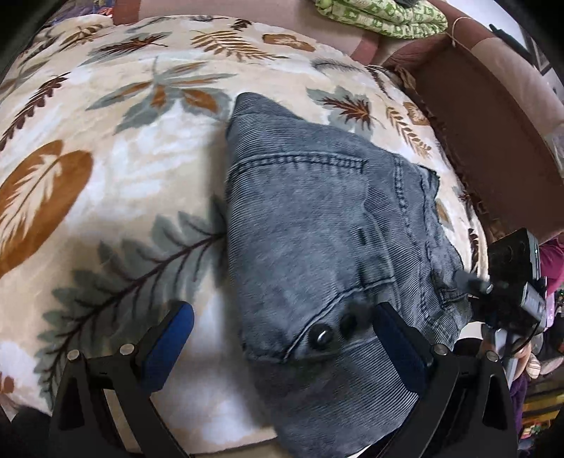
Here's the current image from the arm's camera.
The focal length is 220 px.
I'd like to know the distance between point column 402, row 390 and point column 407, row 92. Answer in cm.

74.3 cm

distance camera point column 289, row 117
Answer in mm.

127 mm

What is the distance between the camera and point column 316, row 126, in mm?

129 mm

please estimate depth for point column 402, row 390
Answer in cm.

8.2 cm

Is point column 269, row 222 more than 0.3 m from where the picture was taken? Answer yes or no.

No

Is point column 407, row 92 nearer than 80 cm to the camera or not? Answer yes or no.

Yes

